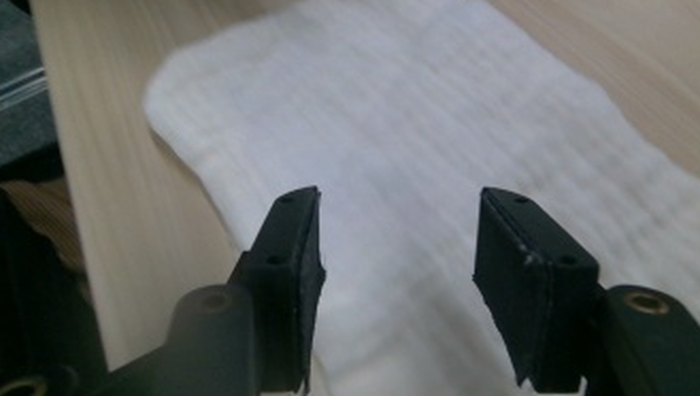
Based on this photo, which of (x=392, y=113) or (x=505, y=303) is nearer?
(x=505, y=303)

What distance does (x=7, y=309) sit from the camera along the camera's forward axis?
0.760 feet

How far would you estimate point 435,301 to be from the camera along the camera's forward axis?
145mm

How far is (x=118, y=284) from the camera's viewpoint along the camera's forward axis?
0.536 feet

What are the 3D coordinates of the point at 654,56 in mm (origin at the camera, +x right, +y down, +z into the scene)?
(121, -56, 180)

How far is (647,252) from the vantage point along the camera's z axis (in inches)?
5.63

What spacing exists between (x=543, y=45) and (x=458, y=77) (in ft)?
0.13

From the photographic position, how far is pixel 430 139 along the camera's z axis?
17.4 cm

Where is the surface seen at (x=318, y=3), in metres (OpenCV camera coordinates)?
(-0.015, -0.094, 0.221)

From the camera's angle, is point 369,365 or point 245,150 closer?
point 369,365

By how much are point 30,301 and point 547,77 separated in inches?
10.31

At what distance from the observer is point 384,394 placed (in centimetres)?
13.4

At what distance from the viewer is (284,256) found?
7.5cm

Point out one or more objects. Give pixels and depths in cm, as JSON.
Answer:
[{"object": "cloth", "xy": [418, 101], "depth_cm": 18.4}]

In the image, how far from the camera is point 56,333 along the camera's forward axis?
0.742ft

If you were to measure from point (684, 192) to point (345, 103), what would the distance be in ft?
0.41

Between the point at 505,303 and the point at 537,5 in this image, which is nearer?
the point at 505,303

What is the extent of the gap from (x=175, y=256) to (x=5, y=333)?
0.409 feet
